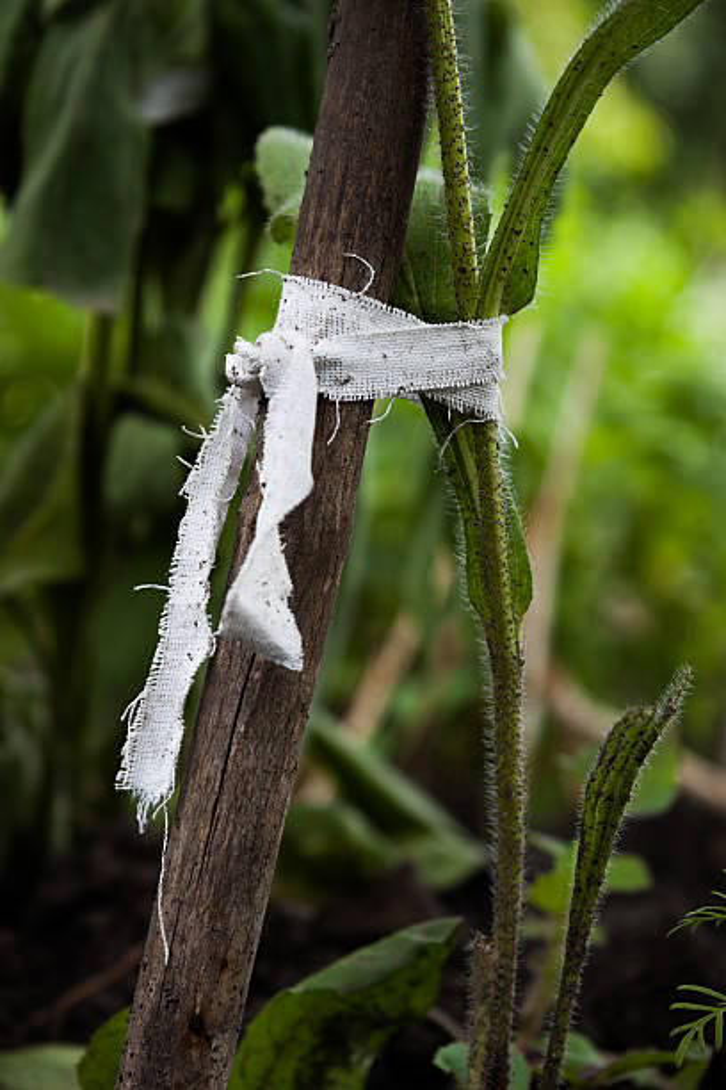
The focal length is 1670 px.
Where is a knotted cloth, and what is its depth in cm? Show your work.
Location: (292, 383)
Endpoints: (121, 784), (388, 309)
Span in the image = sqrt((388 - 121)^2 + (784 - 309)^2) = 545 px
Real span ≈ 13.4 cm
Distance = focal length * real span / span in the image = 1670 * 13.4 / 545 = 41.1 cm
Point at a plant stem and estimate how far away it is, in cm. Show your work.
Location: (504, 741)
Endpoints: (493, 421), (504, 1083)
Span in the image = sqrt((504 - 493)^2 + (1083 - 421)^2) = 662 px
Real span ≈ 16.7 cm
Distance = focal length * real span / span in the image = 1670 * 16.7 / 662 = 42.1 cm
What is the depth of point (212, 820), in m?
0.41
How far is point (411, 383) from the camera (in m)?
0.41
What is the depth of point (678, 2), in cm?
38.2
